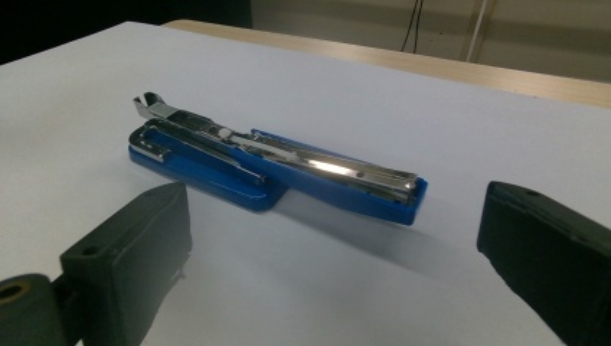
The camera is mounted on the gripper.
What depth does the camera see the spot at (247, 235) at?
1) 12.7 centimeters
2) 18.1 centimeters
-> 2
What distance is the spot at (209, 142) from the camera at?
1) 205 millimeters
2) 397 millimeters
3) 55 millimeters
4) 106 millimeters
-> 1
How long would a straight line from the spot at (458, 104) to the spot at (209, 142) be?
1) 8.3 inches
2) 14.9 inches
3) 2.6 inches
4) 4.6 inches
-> 1
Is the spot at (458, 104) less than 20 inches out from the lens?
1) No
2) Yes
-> 2
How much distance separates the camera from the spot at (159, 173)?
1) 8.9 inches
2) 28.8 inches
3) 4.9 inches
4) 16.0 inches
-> 1
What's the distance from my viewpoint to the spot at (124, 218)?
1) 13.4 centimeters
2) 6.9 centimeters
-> 2
